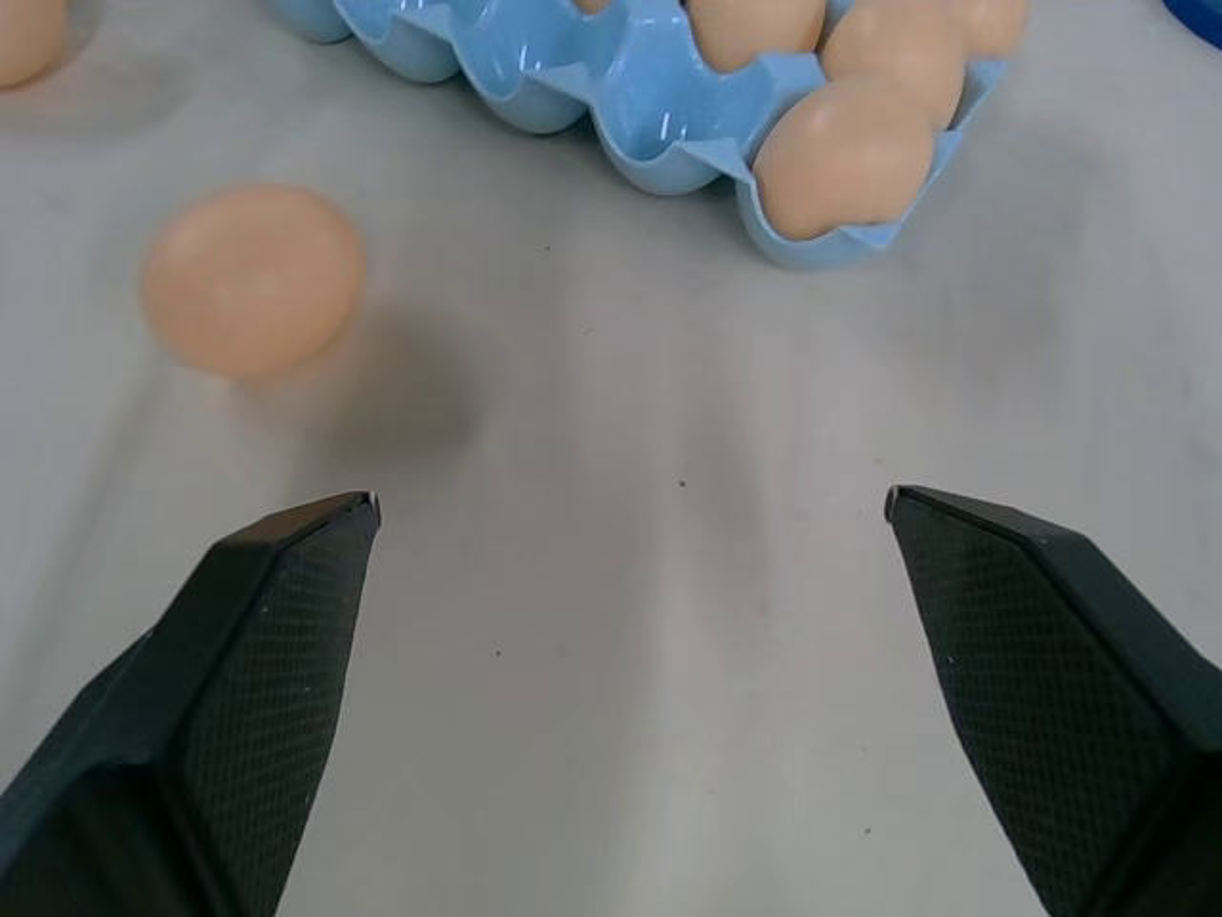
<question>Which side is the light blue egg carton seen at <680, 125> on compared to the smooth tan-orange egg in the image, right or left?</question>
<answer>right</answer>
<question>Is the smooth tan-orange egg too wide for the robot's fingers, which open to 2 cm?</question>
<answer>yep</answer>
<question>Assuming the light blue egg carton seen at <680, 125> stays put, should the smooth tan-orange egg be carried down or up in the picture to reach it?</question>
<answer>up</answer>
